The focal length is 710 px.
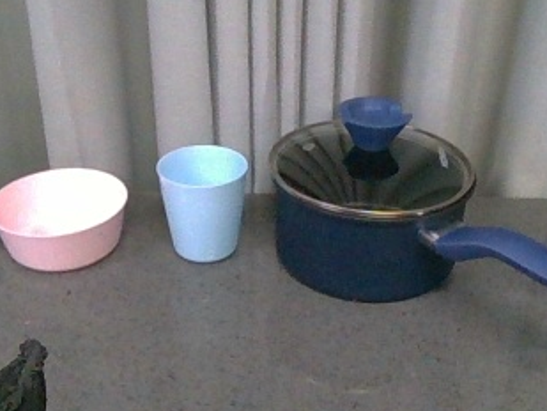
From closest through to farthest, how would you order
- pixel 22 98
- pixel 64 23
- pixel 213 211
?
pixel 213 211, pixel 64 23, pixel 22 98

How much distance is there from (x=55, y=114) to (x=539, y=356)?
478 mm

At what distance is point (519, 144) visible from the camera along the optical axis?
2.312 feet

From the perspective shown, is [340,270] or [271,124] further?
[271,124]

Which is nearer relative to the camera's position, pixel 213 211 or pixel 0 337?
pixel 0 337

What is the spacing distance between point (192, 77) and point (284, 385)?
0.308 metres

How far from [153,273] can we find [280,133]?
19.1 centimetres

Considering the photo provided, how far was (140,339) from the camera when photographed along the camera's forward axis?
1.716 feet

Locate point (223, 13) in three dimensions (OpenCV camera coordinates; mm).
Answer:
(-44, -169, 623)

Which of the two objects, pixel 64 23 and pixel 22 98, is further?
pixel 22 98

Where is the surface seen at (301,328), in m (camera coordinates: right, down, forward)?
(0.022, 0.094, 0.535)

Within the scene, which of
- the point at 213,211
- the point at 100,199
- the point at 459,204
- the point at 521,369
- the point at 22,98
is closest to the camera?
the point at 521,369

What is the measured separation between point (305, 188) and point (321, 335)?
116 millimetres

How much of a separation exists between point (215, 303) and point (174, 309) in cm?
3.3

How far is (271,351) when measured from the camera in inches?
20.19

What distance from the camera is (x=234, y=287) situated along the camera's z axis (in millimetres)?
579

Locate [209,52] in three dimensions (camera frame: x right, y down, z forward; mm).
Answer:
(-59, -142, 656)

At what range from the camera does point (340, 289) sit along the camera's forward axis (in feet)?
1.851

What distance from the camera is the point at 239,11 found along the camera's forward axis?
2.044 feet

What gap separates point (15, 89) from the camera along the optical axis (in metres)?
0.703

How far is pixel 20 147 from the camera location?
0.737 meters

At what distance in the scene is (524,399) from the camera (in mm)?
473

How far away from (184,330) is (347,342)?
123mm
